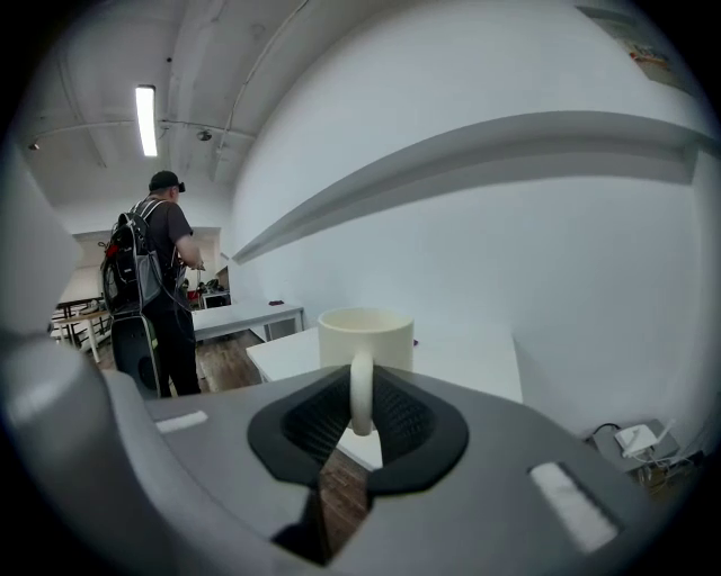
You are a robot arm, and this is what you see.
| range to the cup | 11 cm. |
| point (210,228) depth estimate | 255 cm. |
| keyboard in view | No. |
